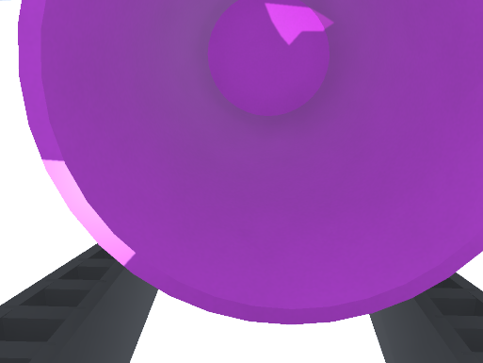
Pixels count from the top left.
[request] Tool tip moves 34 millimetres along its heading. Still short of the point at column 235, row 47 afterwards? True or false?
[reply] false
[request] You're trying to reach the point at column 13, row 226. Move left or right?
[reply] left
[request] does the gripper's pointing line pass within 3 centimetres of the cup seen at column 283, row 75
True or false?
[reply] false
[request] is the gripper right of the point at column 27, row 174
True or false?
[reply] true
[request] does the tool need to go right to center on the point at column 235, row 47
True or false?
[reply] false
